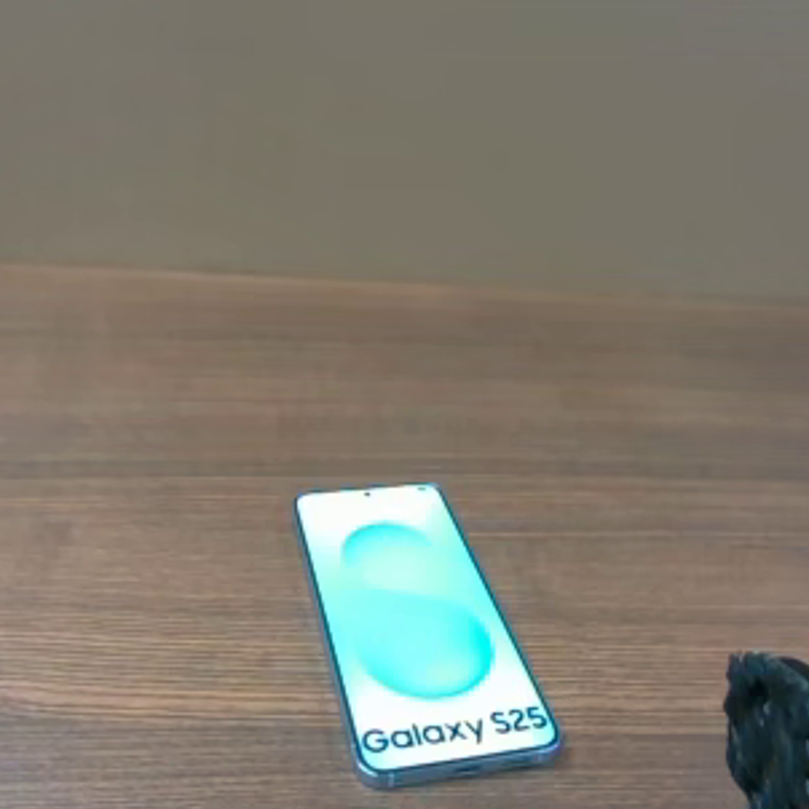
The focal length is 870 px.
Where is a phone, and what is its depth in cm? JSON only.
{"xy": [451, 719], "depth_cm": 28.8}
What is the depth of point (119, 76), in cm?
54.2
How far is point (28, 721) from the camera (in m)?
0.283
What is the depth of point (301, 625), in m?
0.329
